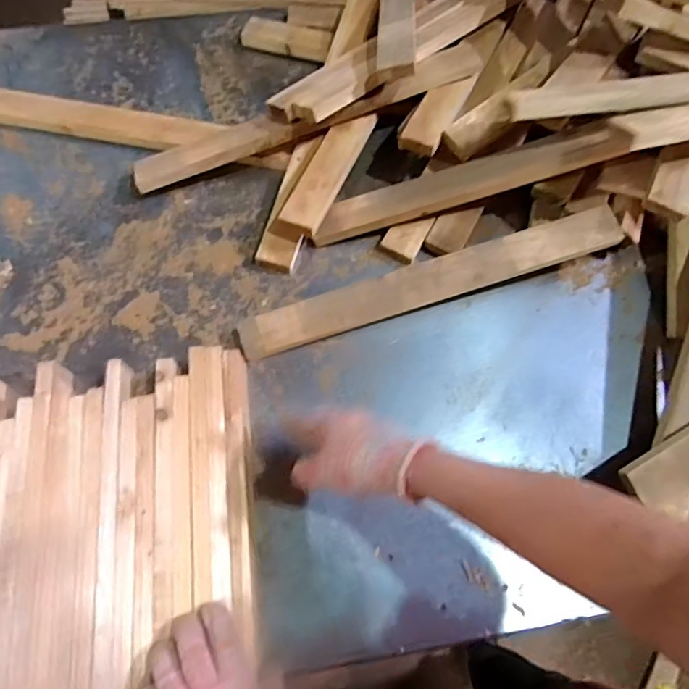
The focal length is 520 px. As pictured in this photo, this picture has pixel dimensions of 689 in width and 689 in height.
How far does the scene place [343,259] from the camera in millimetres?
728

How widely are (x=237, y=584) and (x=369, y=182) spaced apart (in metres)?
0.577

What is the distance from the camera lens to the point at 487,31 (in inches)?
33.45

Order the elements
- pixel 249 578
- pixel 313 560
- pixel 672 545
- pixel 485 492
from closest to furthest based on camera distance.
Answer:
pixel 672 545
pixel 485 492
pixel 249 578
pixel 313 560

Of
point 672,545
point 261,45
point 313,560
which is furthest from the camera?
point 261,45

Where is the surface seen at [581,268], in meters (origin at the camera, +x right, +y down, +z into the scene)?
(0.342, -0.109, 0.750)

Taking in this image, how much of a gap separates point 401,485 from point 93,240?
1.846 ft

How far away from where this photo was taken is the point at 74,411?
58.0 cm

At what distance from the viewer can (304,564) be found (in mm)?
572

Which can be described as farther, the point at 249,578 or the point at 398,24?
the point at 398,24

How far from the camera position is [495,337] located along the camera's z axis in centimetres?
69.5

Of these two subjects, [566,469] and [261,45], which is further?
[261,45]

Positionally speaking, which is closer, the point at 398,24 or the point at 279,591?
the point at 279,591

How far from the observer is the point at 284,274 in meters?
0.718

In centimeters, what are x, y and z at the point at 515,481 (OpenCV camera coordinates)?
(13.2, 10.6, 39.8)

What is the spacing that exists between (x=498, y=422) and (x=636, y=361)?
0.211 m

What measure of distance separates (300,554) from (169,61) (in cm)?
80.5

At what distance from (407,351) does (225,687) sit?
415 mm

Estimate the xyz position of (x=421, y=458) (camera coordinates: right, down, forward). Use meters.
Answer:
(0.066, 0.098, 0.440)

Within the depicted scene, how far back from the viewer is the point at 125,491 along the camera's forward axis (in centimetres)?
54.6

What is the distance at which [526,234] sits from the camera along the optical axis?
0.672 meters

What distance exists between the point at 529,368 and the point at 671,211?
0.826 feet

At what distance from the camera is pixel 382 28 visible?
0.764m
